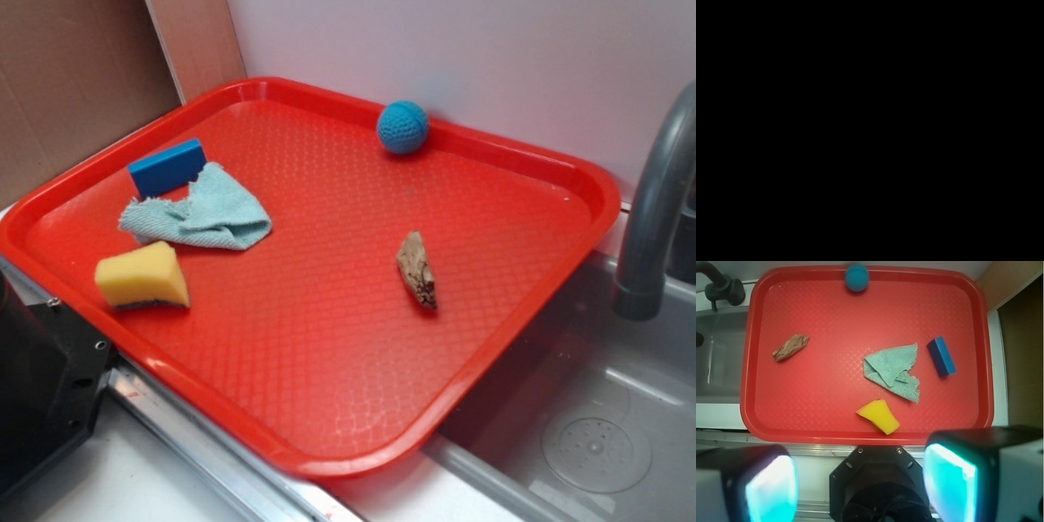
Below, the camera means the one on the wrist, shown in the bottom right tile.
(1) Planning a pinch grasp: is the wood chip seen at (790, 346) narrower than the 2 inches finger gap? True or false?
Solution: True
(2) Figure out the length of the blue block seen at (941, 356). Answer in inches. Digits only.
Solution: 2.3
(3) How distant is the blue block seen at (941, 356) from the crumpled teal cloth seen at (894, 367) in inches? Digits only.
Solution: 2.9
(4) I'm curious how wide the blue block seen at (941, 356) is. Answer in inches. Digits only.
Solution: 1.1
